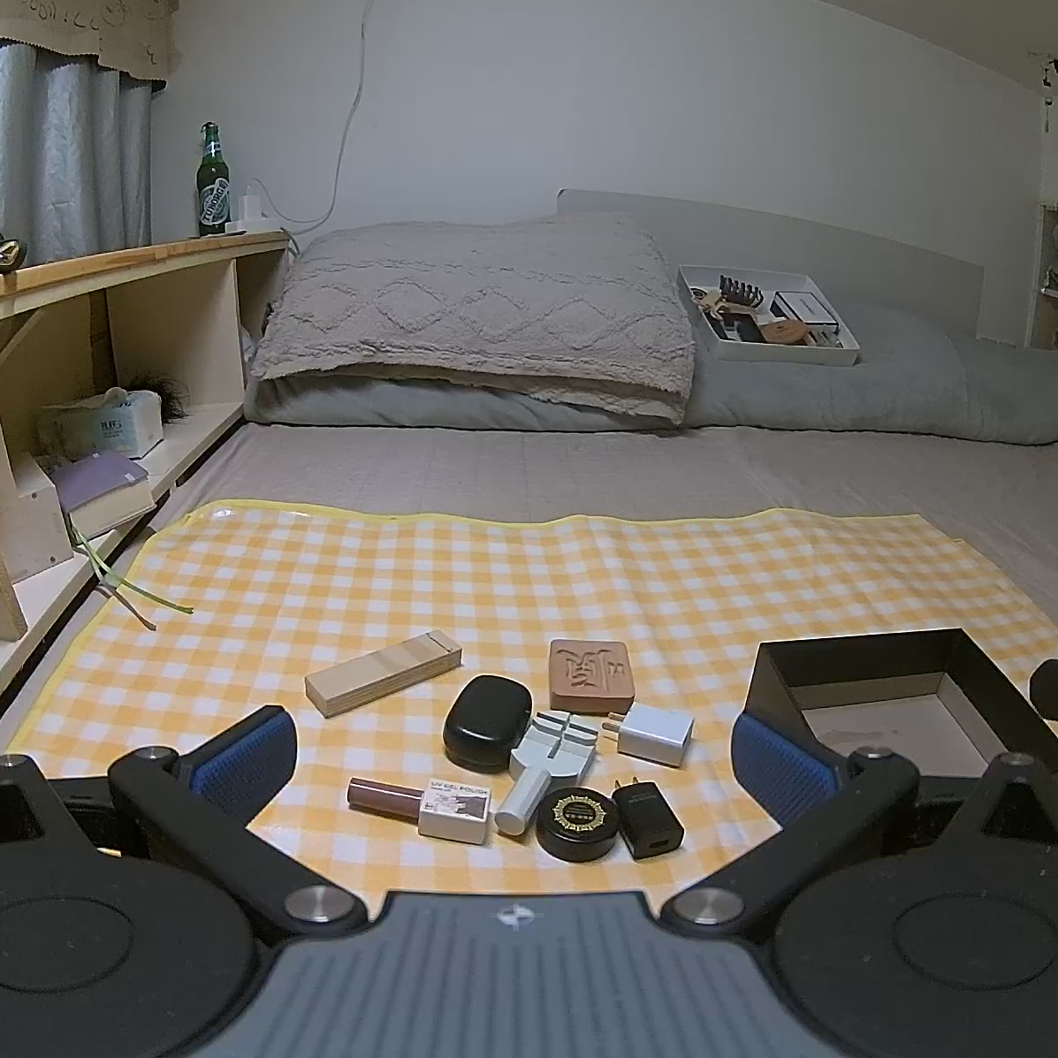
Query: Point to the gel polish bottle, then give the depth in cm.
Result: (426, 804), 36.1 centimetres
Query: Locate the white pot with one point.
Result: I can't spot any white pot.
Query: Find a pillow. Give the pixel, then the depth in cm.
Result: (472, 311), 97.6 centimetres
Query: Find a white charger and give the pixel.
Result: (656, 733)
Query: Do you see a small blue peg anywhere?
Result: No
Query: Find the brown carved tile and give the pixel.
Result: (591, 675)
